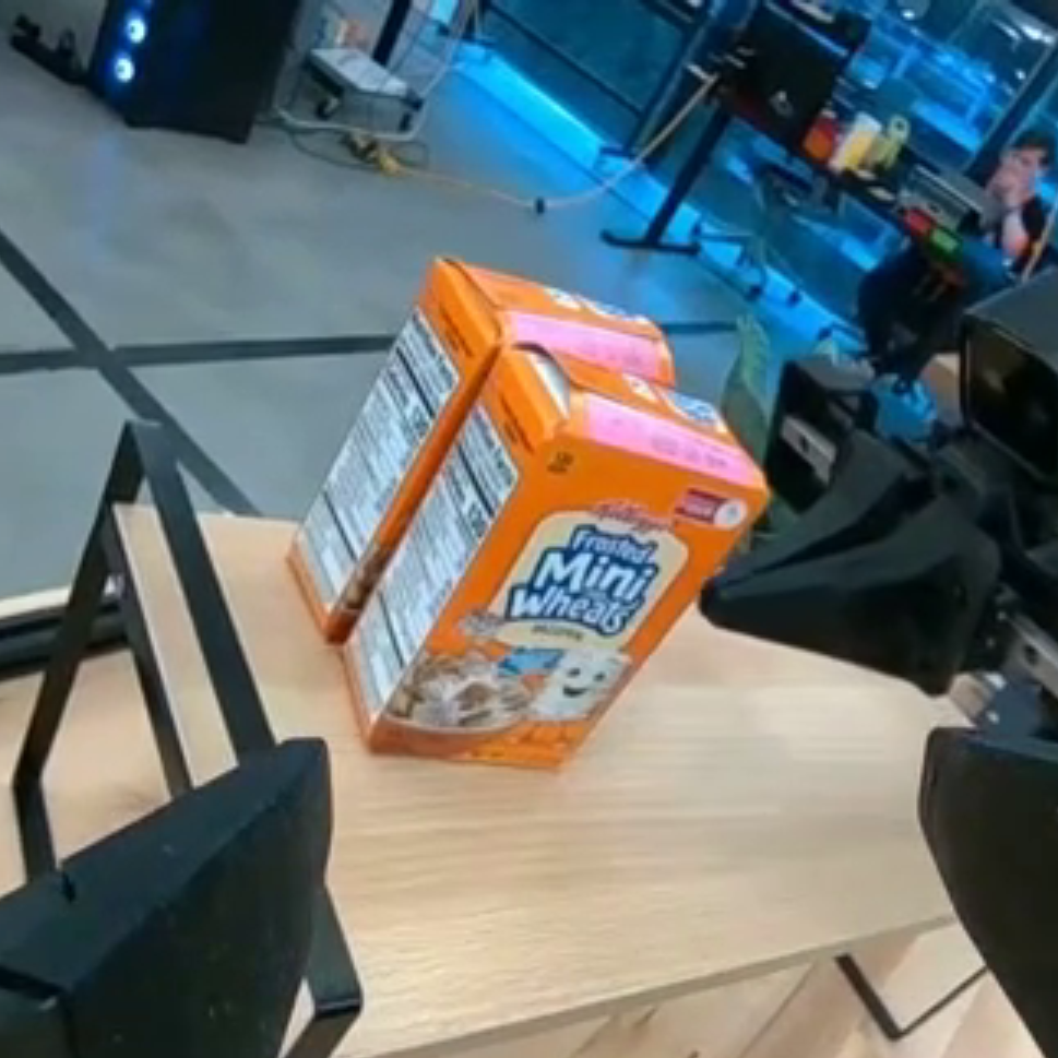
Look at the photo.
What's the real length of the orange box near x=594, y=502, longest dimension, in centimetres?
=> About 13cm, I think.
